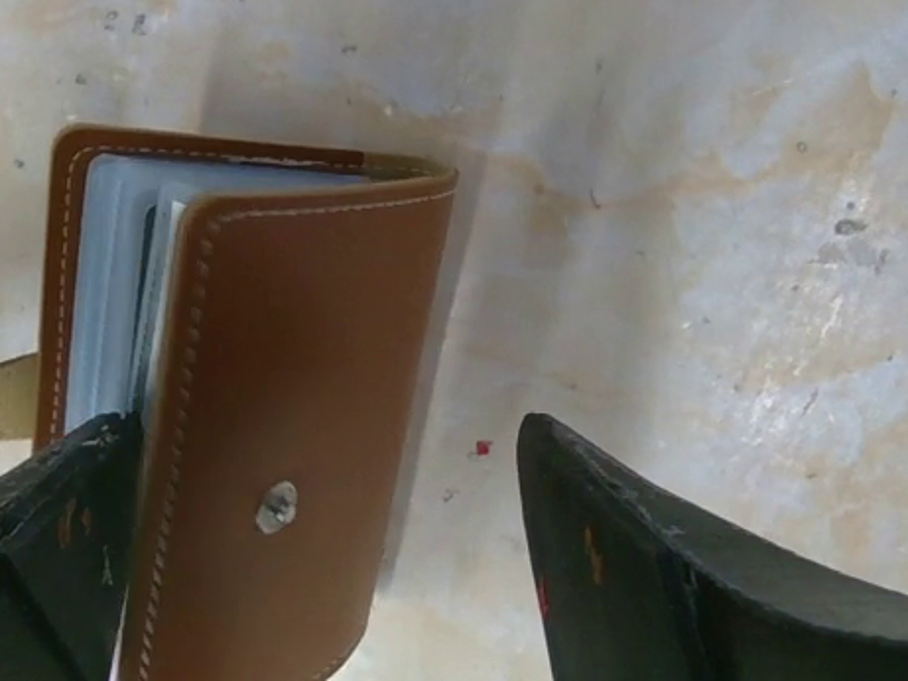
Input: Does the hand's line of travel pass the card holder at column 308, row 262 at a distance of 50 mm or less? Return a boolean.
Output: true
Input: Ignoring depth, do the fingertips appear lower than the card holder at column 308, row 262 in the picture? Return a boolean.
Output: True.
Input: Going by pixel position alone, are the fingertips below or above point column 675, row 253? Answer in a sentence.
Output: In the picture, the fingertips are below point column 675, row 253.
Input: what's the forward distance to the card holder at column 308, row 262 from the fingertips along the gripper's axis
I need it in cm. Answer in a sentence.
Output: Measured along the approach axis, the fingertips are short of the card holder at column 308, row 262 by 0.5 cm.
